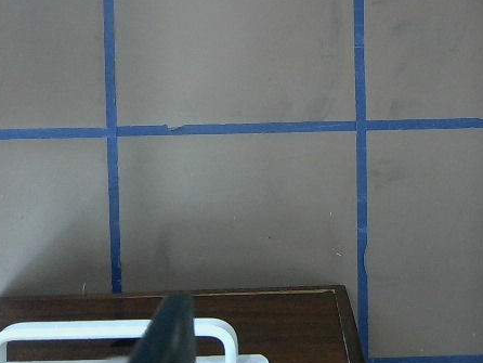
Measured from the fingertips, the handle near (208, 327) is 20.5cm away.
